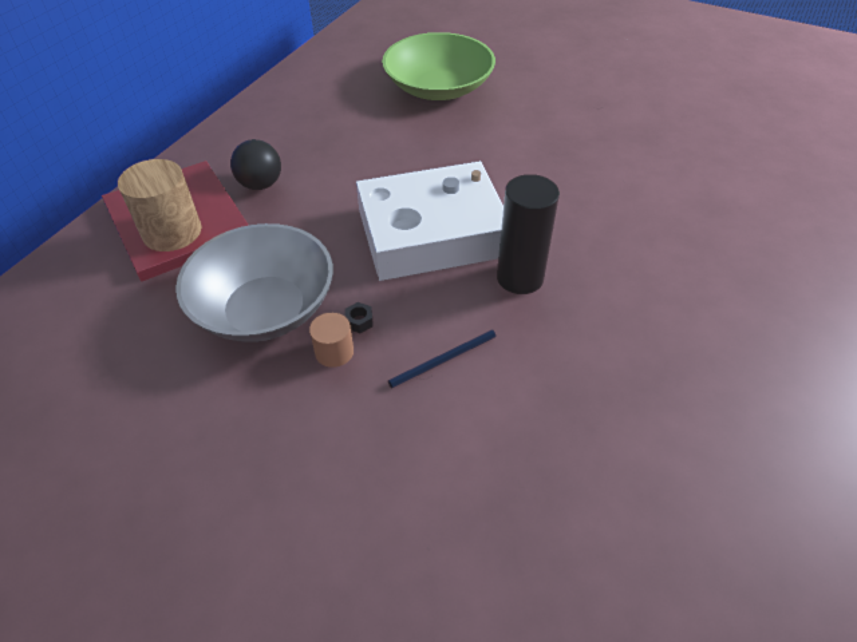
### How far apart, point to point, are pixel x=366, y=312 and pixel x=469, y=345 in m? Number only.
0.08

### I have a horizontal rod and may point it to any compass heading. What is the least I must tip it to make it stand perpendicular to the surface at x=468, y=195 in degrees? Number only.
90

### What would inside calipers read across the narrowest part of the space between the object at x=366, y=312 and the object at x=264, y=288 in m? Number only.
0.02

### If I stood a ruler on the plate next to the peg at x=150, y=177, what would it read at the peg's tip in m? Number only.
0.05

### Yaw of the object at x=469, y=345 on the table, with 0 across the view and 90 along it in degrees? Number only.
31

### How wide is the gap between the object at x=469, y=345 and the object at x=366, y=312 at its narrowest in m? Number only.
0.05

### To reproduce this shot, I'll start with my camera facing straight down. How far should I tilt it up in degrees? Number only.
40

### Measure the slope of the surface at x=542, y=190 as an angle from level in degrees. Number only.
0

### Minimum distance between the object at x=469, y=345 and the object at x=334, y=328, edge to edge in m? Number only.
0.03

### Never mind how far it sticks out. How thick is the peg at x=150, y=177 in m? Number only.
0.05

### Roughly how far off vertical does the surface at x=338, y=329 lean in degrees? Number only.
90

